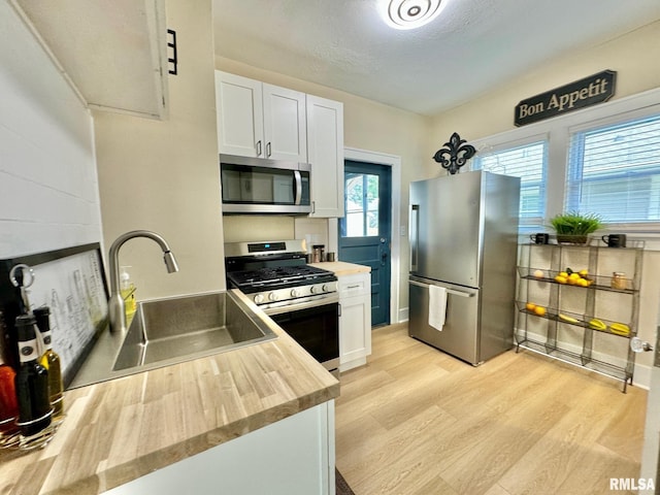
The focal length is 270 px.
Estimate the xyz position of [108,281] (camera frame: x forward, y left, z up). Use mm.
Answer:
(1243, 1015, -154)

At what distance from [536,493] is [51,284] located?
207 cm

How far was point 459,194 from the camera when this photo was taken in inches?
95.2

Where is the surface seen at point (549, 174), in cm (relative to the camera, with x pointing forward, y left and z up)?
(251, -203, 67)

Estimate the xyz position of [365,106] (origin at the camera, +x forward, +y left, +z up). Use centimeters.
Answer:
(299, -39, 155)

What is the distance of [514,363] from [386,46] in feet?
9.45

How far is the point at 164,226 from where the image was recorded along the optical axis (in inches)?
55.5

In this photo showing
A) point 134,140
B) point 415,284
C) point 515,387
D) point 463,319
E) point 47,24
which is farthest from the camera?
point 415,284

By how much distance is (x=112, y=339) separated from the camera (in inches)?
36.9

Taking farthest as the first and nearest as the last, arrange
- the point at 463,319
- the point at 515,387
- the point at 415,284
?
1. the point at 415,284
2. the point at 463,319
3. the point at 515,387

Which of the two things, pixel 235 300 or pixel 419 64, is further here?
pixel 419 64

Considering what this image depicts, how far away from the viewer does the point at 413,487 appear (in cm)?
131

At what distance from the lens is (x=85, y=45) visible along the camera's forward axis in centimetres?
76

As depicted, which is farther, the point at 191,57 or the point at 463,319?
the point at 463,319

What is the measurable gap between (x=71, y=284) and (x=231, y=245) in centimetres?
137

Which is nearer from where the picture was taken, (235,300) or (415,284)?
(235,300)

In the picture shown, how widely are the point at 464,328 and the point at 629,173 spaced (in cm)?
173

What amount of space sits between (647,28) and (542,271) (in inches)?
75.1

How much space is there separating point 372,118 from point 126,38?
270 centimetres

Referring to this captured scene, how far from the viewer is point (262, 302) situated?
1730 mm

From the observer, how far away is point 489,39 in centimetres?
204

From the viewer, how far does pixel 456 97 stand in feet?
9.82

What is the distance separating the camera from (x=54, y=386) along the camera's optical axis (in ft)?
1.76
